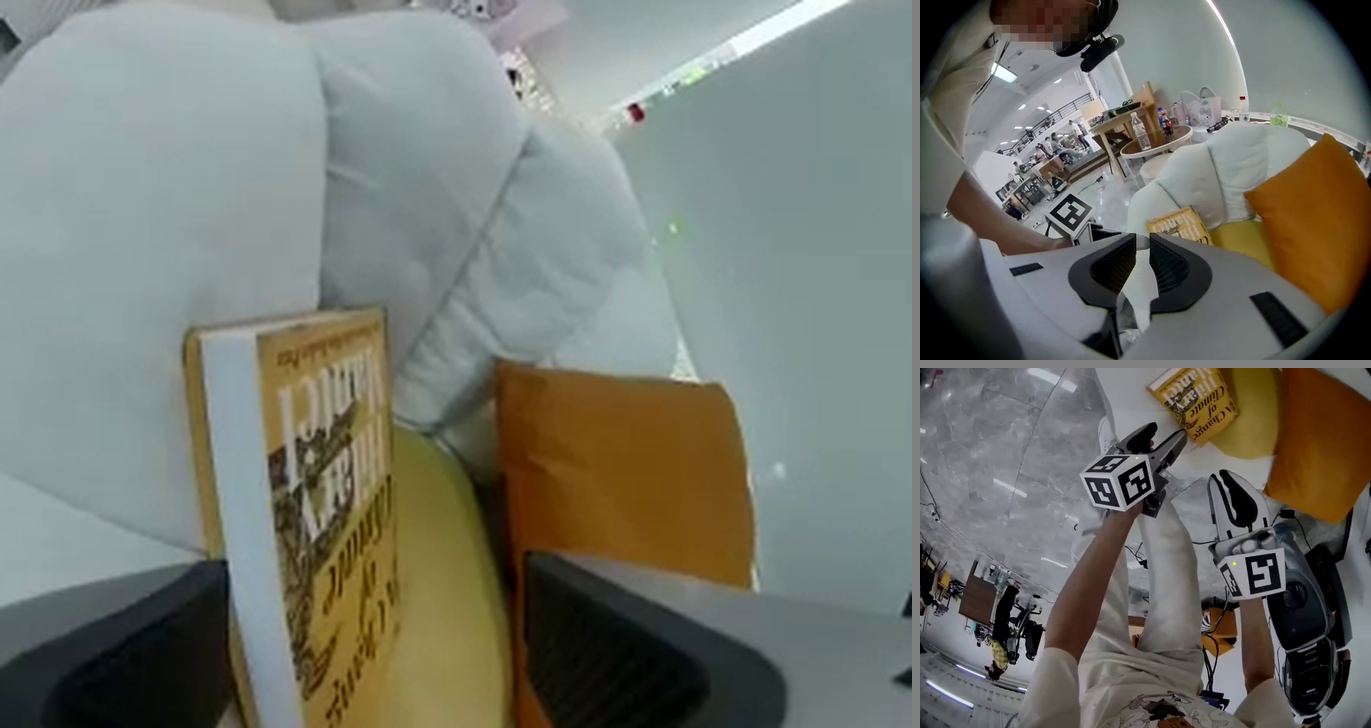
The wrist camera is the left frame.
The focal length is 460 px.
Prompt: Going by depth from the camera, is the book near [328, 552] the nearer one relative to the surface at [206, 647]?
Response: No.

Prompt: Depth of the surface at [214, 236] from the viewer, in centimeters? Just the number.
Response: 14.2

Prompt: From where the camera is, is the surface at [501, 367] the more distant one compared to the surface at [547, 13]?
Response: No.

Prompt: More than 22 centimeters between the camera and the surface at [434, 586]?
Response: Yes.

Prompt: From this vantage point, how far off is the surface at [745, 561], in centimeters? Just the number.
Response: 50.5

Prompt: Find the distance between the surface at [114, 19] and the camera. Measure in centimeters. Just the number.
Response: 10.8

